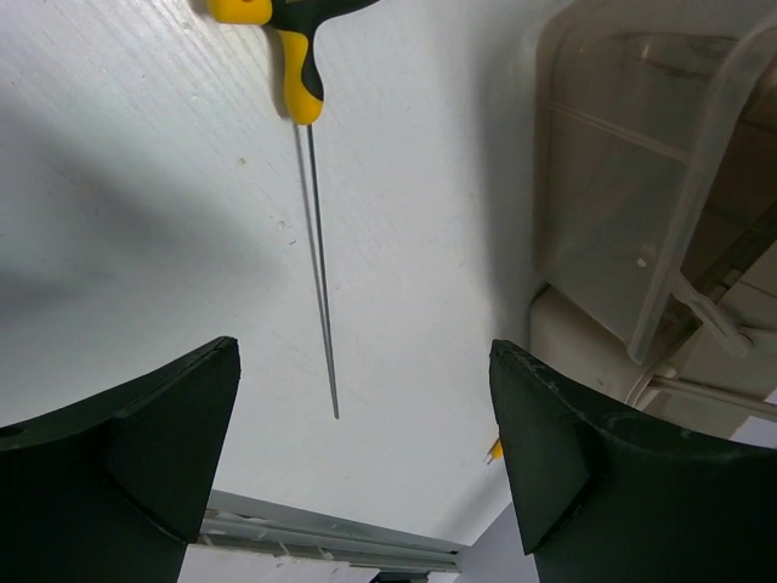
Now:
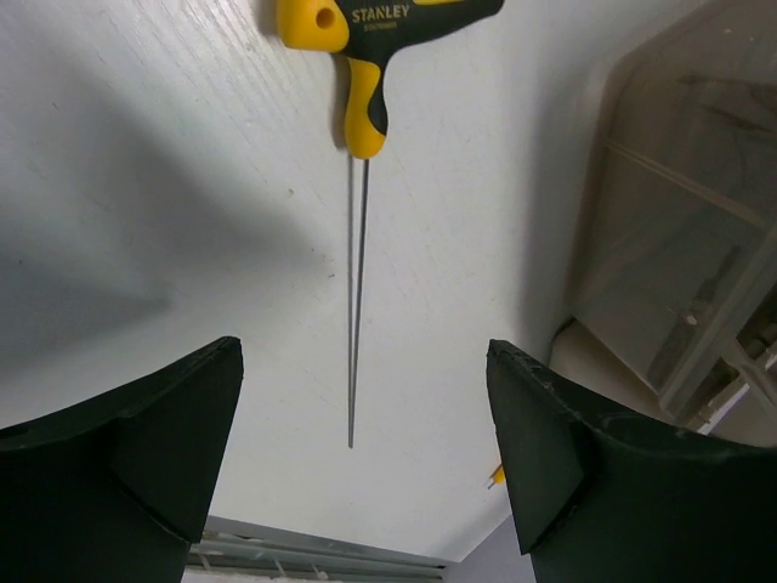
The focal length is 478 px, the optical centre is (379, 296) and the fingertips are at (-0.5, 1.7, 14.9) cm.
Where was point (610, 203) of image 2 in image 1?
[561, 162]
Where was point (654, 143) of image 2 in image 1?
[600, 102]
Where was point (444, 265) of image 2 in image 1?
[405, 230]
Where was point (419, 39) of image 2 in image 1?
[343, 10]
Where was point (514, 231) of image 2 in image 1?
[470, 195]
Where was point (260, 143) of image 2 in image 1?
[208, 116]
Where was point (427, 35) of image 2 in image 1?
[352, 7]
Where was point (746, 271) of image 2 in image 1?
[679, 207]
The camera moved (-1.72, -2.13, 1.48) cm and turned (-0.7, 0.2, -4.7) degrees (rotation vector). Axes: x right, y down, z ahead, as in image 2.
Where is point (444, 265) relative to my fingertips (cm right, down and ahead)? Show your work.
Same point in image 1: (405, 230)
Lens distortion: small
With the camera's turn undone = (405, 230) rotated by (0.7, -0.2, 4.7) degrees = (409, 226)
Disparity in y = 226 - 265 = -39 px
Pixels from centre = 226 - 296 = -70 px
Depth = (focal length * move down - pixels from centre * move ahead) / disparity = (478 * (-2.13) - (-70) * 1.48) / (-39) = (-1018.14 - (-103.6)) / (-39) = -914.54 / (-39) = 23.4 cm
Right of the camera = (x - centre x) * depth / focal length = (444 - 379) * 23.4 / 478 = 3.2 cm
Down from the camera = (y - centre y) * depth / focal length = (265 - 296) * 23.4 / 478 = -1.5 cm
Offset = (right, down, depth) - fingertips = (3.2, -1.5, 23.4) - (-0.5, 1.7, 14.9) = (3.7, -3.2, 8.5) cm
Between the fingers? no
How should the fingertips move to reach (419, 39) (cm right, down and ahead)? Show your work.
Same point in image 1: (343, 10)
Lens distortion: small
With the camera's turn undone = (343, 10) rotated by (0.7, -0.2, 4.7) degrees = (365, 0)
Disparity in x = 365 - 419 = -54 px
Pixels from centre = 365 - 379 = -14 px
Depth = (focal length * move right - pixels from centre * move ahead) / disparity = (478 * (-1.72) - (-14) * 1.48) / (-54) = (-822.16 - (-20.72)) / (-54) = -801.44 / (-54) = 14.8 cm
Right of the camera = (x - centre x) * depth / focal length = (419 - 379) * 14.8 / 478 = 1.2 cm
Down from the camera = (y - centre y) * depth / focal length = (39 - 296) * 14.8 / 478 = -8.0 cm
Offset = (right, down, depth) - fingertips = (1.2, -8.0, 14.8) - (-0.5, 1.7, 14.9) = (1.7, -9.7, -0.1) cm
Between the fingers? no
